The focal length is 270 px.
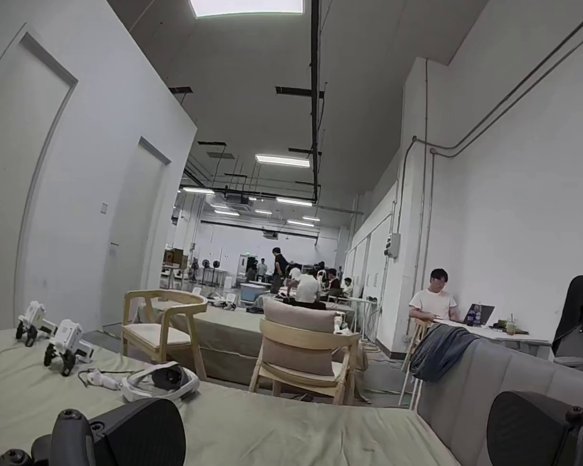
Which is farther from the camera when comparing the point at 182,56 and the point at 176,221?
the point at 176,221

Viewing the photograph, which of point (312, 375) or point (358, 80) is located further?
point (358, 80)

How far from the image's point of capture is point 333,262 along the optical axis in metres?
7.70

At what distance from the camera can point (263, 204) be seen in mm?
8258

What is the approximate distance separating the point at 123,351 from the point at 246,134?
311.35 inches

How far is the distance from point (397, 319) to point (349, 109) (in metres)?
5.20

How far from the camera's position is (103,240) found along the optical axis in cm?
255.9

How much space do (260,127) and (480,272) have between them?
7272mm

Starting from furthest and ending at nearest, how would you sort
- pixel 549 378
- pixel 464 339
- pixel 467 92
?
pixel 467 92
pixel 464 339
pixel 549 378

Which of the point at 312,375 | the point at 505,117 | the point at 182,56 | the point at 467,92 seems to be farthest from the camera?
the point at 182,56

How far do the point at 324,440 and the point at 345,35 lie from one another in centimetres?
553.6

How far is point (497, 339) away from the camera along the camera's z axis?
127.2 cm

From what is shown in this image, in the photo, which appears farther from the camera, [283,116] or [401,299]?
[283,116]

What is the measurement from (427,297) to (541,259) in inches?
59.20

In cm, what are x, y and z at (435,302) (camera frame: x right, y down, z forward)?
(169.2, 79.5, 277.9)

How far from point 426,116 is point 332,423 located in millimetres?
4543

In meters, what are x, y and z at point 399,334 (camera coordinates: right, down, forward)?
(1.471, 1.390, 3.297)

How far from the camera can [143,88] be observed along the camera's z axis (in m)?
2.65

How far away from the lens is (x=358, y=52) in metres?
4.43

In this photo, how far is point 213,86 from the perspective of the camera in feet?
20.28

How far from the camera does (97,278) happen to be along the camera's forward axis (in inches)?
97.49

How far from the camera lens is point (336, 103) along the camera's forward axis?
6164 mm

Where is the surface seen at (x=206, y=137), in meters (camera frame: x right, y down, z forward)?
(-3.003, -3.310, 8.838)
